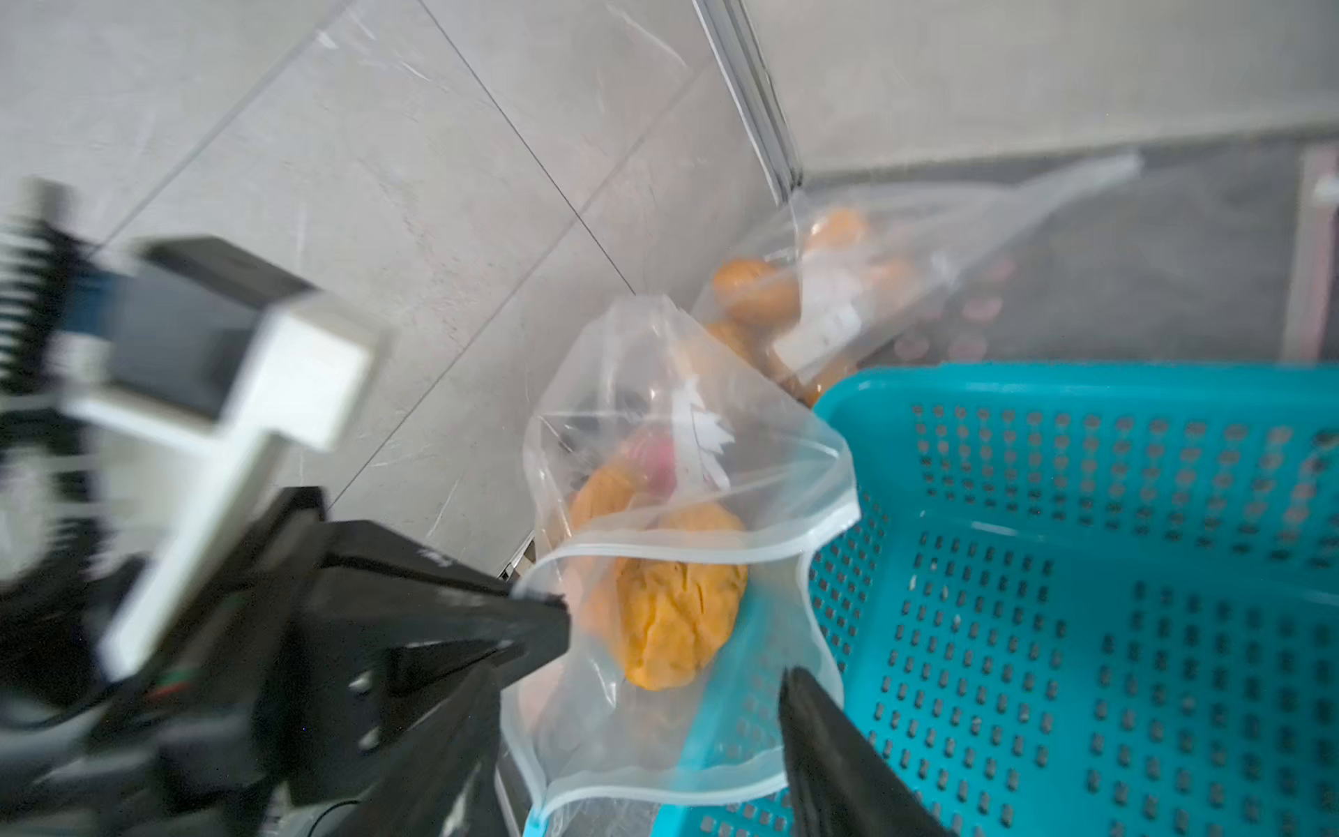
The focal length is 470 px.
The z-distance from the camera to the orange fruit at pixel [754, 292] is 437 mm.
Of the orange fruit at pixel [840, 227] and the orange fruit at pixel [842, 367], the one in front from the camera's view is the orange fruit at pixel [842, 367].
